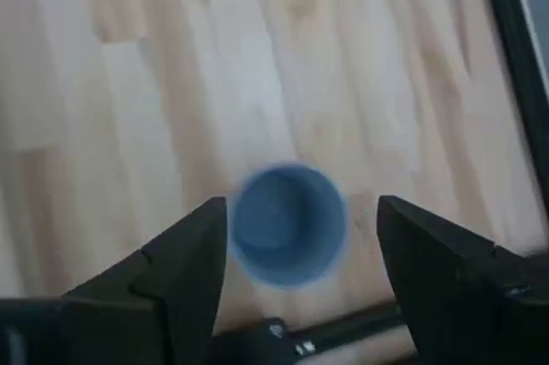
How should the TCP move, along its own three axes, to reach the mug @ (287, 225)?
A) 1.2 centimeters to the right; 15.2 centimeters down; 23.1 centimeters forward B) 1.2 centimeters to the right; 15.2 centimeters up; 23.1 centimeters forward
A
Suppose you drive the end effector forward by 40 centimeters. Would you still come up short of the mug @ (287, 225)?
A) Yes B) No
B
